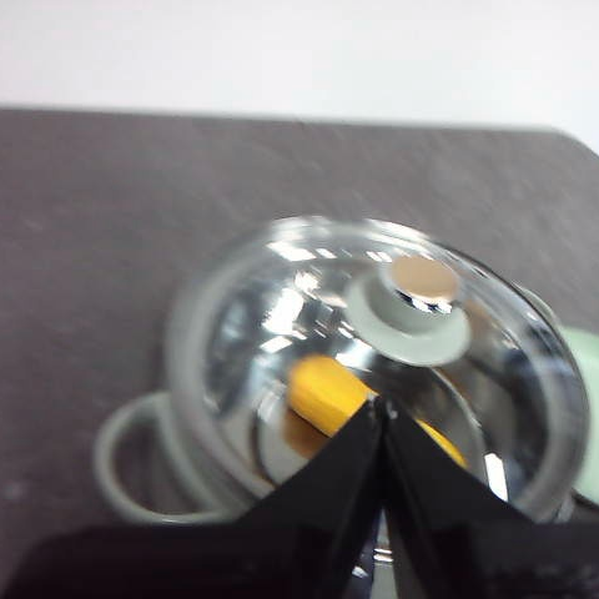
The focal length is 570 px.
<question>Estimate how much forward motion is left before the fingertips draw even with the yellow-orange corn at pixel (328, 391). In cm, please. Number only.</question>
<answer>19.0</answer>
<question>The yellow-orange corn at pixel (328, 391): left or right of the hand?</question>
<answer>left</answer>
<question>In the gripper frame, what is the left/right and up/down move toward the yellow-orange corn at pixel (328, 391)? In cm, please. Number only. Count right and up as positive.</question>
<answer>(-3.2, -10.2)</answer>
